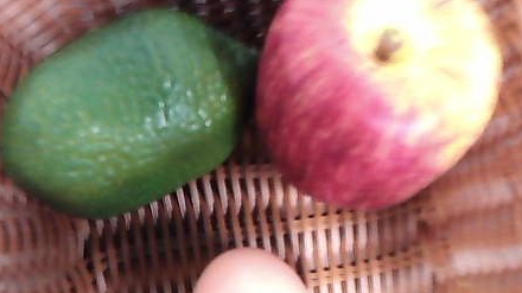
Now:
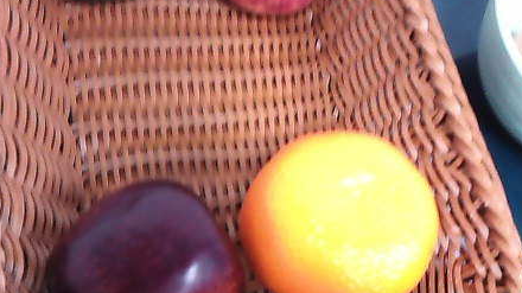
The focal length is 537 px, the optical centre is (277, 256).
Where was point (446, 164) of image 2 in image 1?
out of view
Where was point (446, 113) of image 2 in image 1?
out of view
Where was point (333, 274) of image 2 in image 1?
out of view
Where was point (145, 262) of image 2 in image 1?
out of view
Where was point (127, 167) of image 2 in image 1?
out of view
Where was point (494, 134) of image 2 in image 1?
out of view
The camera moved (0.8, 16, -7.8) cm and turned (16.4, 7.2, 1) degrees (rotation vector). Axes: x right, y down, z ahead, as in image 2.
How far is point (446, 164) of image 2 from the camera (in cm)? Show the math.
Same point in image 1: out of view, so can't triangulate
Depth by eye: about 22.9 cm
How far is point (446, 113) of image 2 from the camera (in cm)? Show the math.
Same point in image 1: out of view, so can't triangulate
Depth by eye: about 23.0 cm
